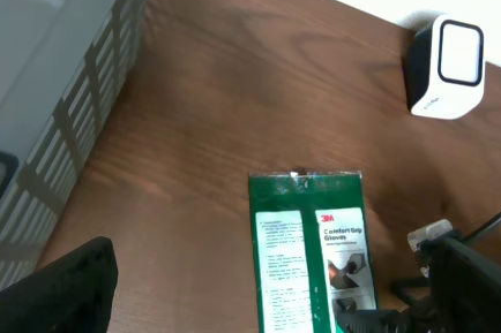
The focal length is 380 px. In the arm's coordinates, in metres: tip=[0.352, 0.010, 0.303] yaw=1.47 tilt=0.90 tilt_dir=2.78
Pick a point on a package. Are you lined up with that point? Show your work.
Package: at (307, 211)
Where the gripper would land if it went straight down: (170, 278)
Gap right in the picture ≈ 0.147 m
Gap up in the picture ≈ 0.075 m
Picture right, in the arm's axes = (cos(yaw), sin(yaw)) = (cos(1.47), sin(1.47)) = (0.101, 0.995)
Picture up, in the arm's axes = (-sin(yaw), cos(yaw)) = (-0.995, 0.101)
Move = gap right × picture right + gap up × picture up = 0.147 × (0.101, 0.995) + 0.075 × (-0.995, 0.101) = (-0.060, 0.154) m
Goal = tip + move = (0.352, 0.010) + (-0.060, 0.154) = (0.292, 0.164) m
Length of the move = √((-0.060)² + 0.154²) = 0.165 m
Lined up (within 0.02 m)? 0.165 ≥ 0.02, so no
